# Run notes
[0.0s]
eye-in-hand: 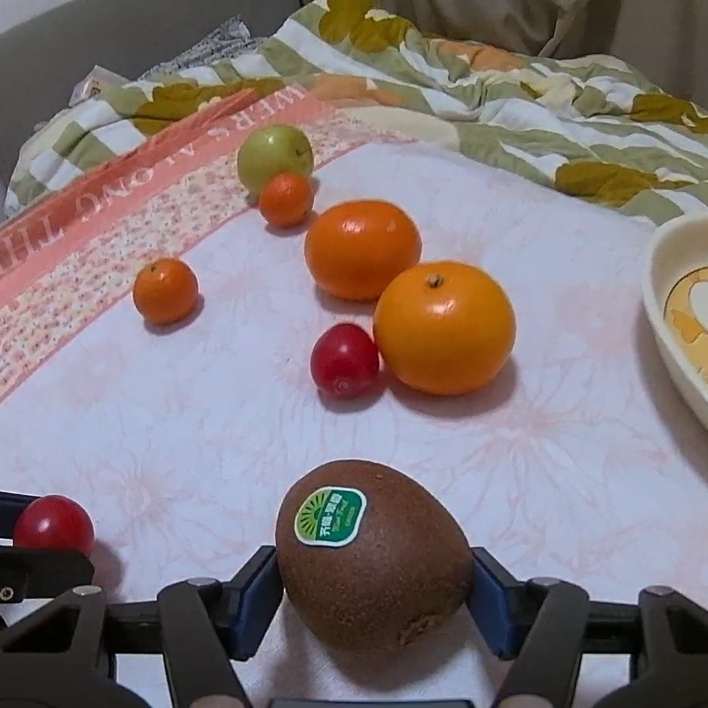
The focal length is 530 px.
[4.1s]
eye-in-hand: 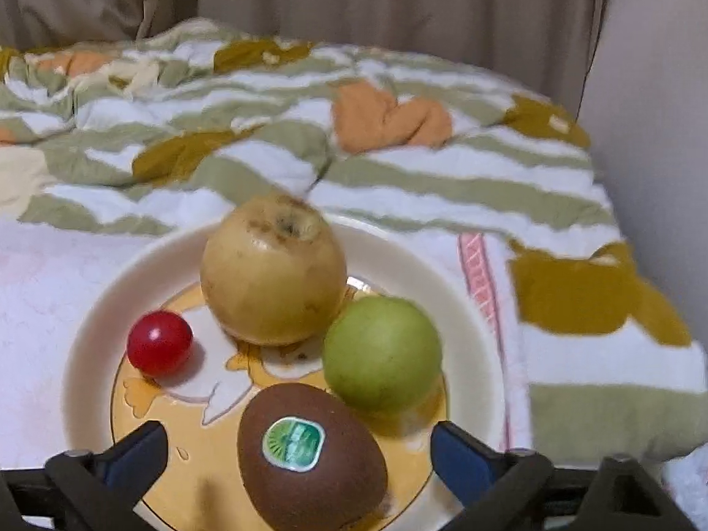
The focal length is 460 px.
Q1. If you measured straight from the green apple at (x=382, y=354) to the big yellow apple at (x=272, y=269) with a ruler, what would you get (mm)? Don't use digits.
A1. Fifty-nine millimetres.

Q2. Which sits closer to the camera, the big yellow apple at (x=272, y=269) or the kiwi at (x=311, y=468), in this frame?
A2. The kiwi.

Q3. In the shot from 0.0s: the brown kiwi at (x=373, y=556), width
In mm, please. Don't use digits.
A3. Forty-six millimetres.

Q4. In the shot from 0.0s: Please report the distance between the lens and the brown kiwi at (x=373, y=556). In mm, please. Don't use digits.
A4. One hundred nineteen millimetres.

